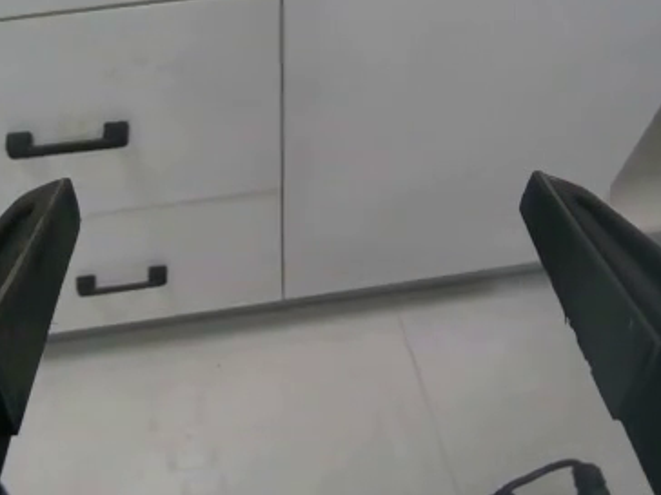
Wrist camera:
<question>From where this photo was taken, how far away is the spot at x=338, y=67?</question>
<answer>Seen from the camera, the spot at x=338, y=67 lies at a depth of 514 mm.</answer>
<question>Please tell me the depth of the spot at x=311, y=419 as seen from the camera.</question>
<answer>Looking through the camera, the spot at x=311, y=419 is about 812 mm away.</answer>
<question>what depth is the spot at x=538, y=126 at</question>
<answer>Seen from the camera, the spot at x=538, y=126 lies at a depth of 634 mm.</answer>
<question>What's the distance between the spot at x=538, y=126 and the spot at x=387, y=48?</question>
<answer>Measured in 3D, the distance from the spot at x=538, y=126 to the spot at x=387, y=48 is 210 mm.</answer>
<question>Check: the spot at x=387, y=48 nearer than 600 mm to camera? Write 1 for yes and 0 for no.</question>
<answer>1</answer>
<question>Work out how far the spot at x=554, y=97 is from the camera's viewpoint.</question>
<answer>The spot at x=554, y=97 has a depth from the camera of 605 mm.</answer>
